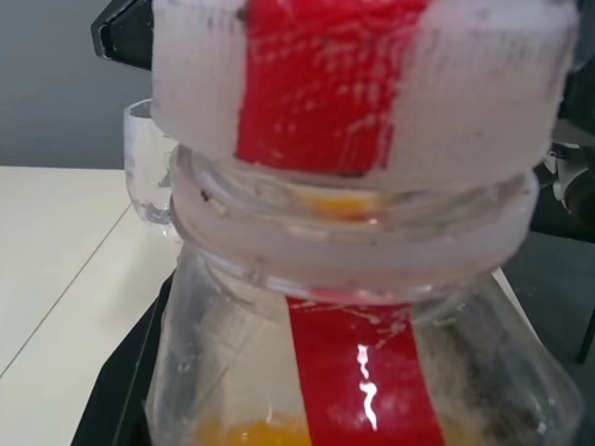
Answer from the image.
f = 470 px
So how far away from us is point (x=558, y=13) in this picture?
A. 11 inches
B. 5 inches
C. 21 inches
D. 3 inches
D
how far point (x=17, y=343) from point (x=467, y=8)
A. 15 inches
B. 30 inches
A
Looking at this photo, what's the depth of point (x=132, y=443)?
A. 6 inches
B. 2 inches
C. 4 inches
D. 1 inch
B
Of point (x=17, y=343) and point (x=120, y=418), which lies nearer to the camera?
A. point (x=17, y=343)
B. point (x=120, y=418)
B
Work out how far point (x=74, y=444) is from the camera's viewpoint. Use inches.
2 inches
